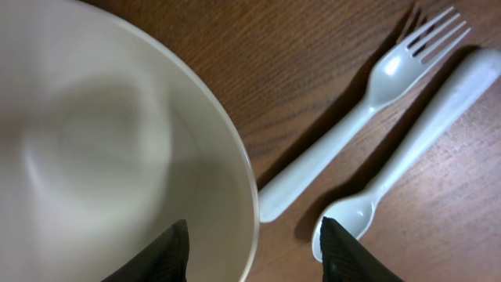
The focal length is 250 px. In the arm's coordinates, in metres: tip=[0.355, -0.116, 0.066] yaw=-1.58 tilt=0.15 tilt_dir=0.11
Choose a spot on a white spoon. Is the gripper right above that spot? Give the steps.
White spoon: at (352, 211)
Going straight down, the gripper lands at: (250, 161)
Error right in the picture ≈ 0.067 m
Error up in the picture ≈ -0.031 m
Picture right, in the arm's axes = (cos(yaw), sin(yaw)) = (cos(-1.58), sin(-1.58)) = (-0.009, -1.000)
Picture up, in the arm's axes = (-sin(yaw), cos(yaw)) = (1.000, -0.009)
Move = error right × picture right + error up × picture up = 0.067 × (-0.009, -1.000) + (-0.031) × (1.000, -0.009) = (-0.032, -0.067) m
Goal = tip + move = (0.355, -0.116) + (-0.032, -0.067) = (0.323, -0.183) m
Distance to move = √((-0.032)² + (-0.067)²) = 0.074 m
Lined up (within 0.02 m)? 0.074 ≥ 0.02, so no
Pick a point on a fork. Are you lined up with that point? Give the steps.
Fork: at (401, 67)
Going straight down, the gripper lands at: (250, 161)
Error right in the picture ≈ 0.083 m
Error up in the picture ≈ 0.060 m
Picture right, in the arm's axes = (cos(yaw), sin(yaw)) = (cos(-1.58), sin(-1.58)) = (-0.009, -1.000)
Picture up, in the arm's axes = (-sin(yaw), cos(yaw)) = (1.000, -0.009)
Move = error right × picture right + error up × picture up = 0.083 × (-0.009, -1.000) + 0.060 × (1.000, -0.009) = (0.059, -0.084) m
Goal = tip + move = (0.355, -0.116) + (0.059, -0.084) = (0.414, -0.200) m
Distance to move = √(0.059² + (-0.084)²) = 0.103 m
Lined up (within 0.02 m)? 0.103 ≥ 0.02, so no
